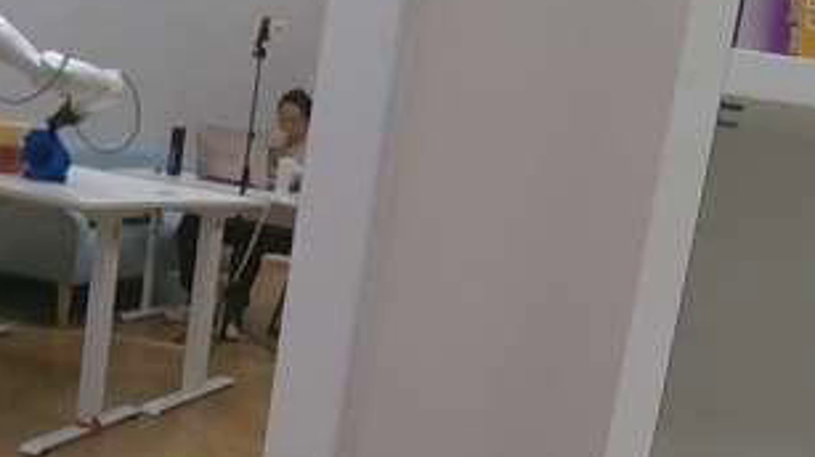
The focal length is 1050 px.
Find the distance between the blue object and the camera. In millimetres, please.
3070 mm.
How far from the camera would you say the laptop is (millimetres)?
4555 mm.
